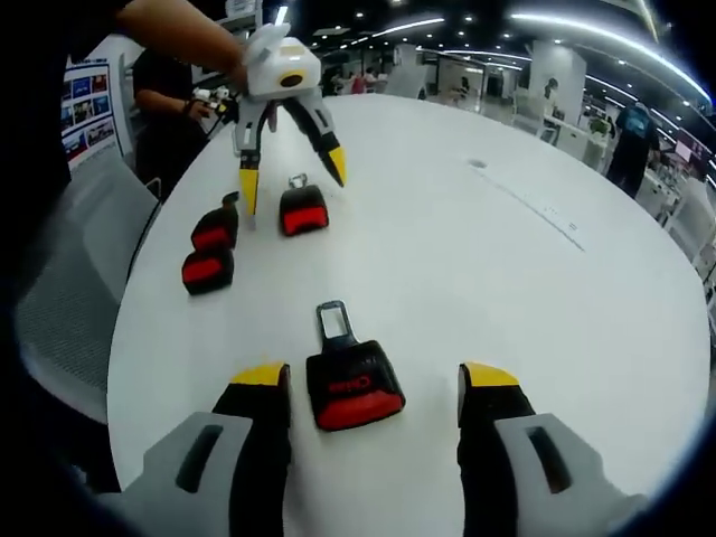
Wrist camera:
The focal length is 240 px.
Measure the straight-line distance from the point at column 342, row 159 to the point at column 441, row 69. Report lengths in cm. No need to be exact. Close to 564 cm.
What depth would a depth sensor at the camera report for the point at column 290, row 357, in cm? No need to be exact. The camera is 15 cm from the point at column 290, row 357.
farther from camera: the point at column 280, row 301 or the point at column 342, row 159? It would be the point at column 342, row 159.
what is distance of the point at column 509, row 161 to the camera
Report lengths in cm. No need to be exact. The camera is 42 cm from the point at column 509, row 161.
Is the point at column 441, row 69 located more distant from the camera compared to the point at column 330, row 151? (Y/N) Y
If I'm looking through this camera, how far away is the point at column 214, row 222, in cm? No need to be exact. The depth is 23 cm.
